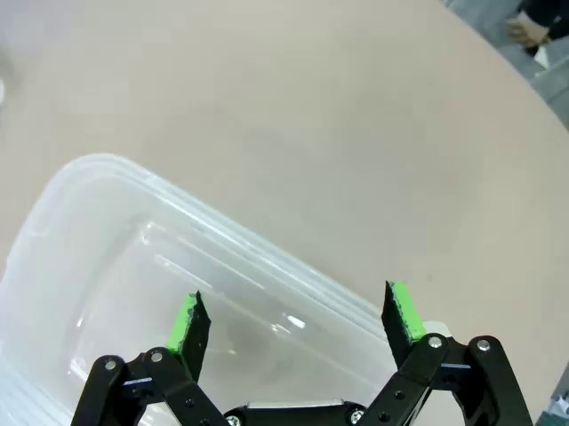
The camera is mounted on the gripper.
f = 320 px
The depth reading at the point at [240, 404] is 23.1 cm.
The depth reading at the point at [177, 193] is 24.0 cm.
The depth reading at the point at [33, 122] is 22.7 cm.
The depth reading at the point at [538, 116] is 30.3 cm.
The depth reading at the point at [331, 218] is 25.4 cm.
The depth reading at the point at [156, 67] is 24.7 cm.
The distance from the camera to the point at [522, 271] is 27.7 cm.
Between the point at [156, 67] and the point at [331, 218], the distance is 20.0 cm.
